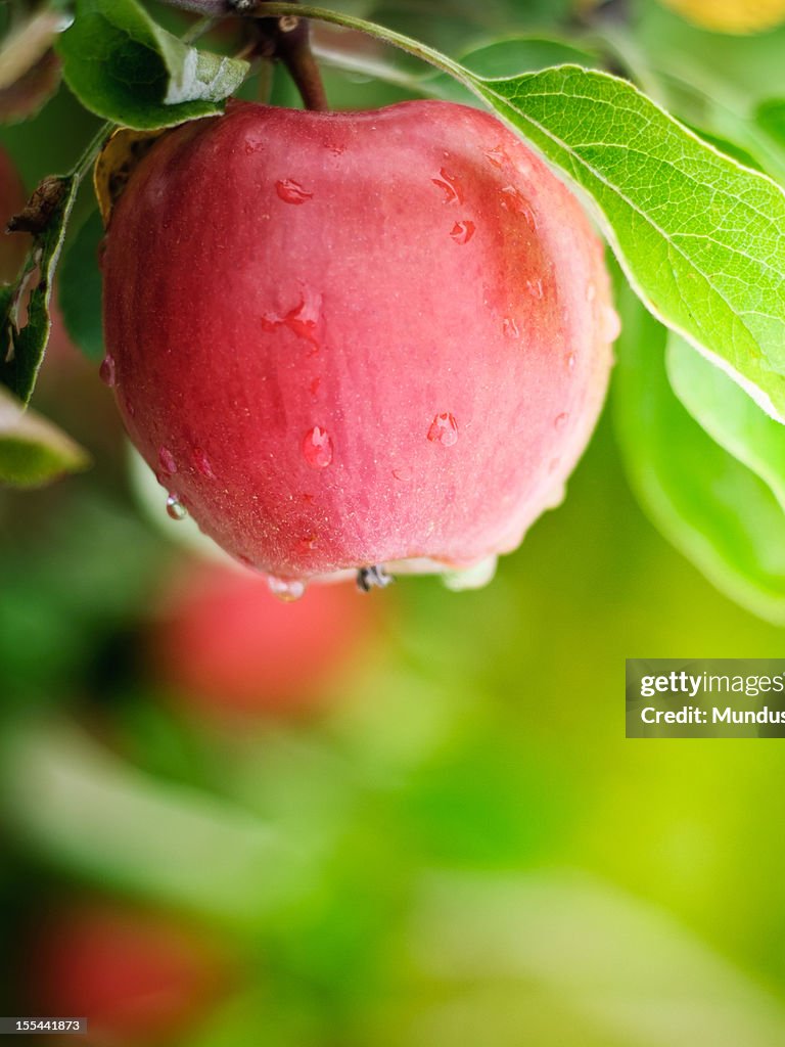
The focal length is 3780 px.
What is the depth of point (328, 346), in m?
0.49
